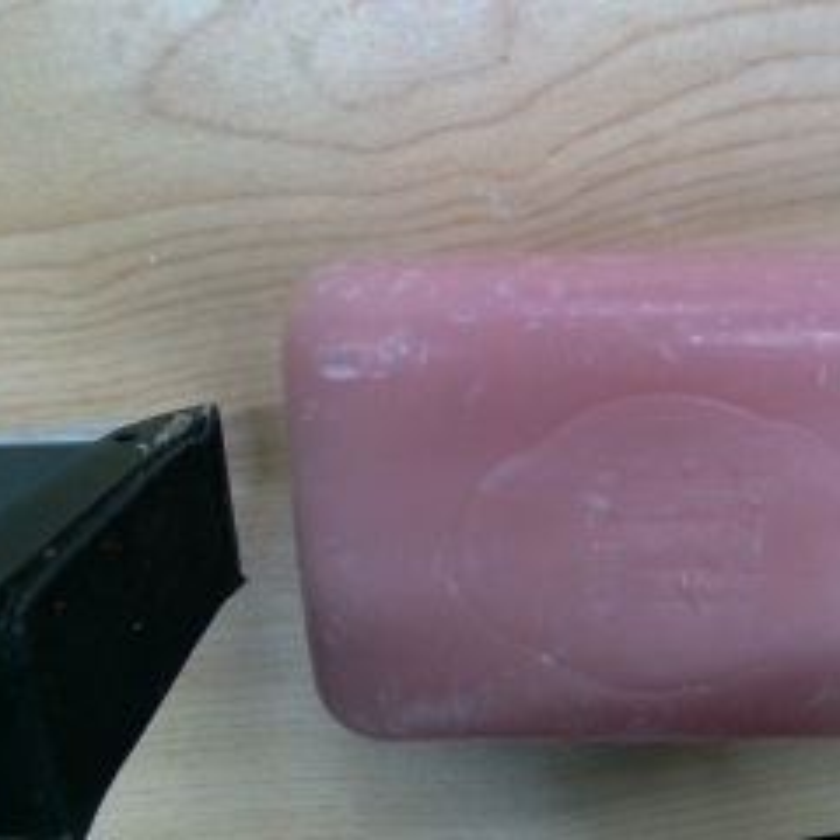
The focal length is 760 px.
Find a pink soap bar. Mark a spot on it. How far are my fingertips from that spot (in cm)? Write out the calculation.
Where the fingertips would meet: pixel (596, 433), depth ≈ 11.2 cm
Pink soap bar: pixel (673, 467), depth ≈ 6.4 cm
Ahead = object depth - fingertip depth = 6.4 - 11.2 = -4.8 cm
Right of the fingertips ≈ 0.2 cm
Down from the fingertips ≈ 0.2 cm
Total distance = sqrt(ahead^2 + right^2 + down^2) = sqrt((-4.8)^2 + 0.2^2 + 0.2^2) = 4.8 cm
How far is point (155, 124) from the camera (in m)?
0.09
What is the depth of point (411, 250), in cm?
9.4
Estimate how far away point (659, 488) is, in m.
0.07
